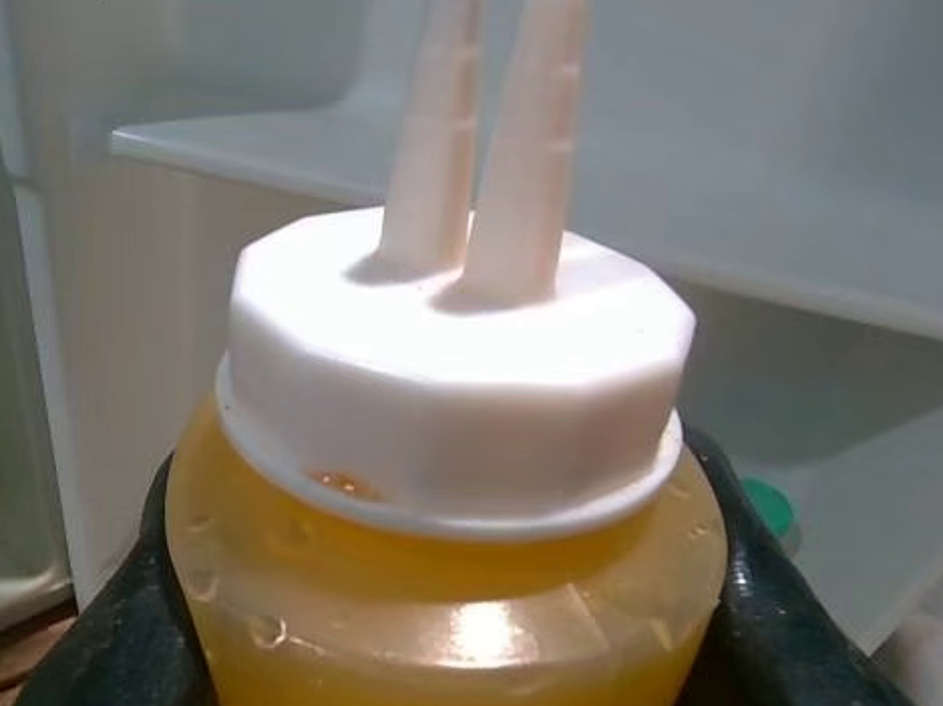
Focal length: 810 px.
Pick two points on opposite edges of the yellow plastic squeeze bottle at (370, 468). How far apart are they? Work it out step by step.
Real span ≈ 4.3 cm
Edges: (167, 496), (679, 426)
Span in the image = √((679 − 167)² + (496 − 426)²) = 517 px
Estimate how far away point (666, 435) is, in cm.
6.6
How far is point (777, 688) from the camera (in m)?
0.06
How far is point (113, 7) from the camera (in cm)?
25.9
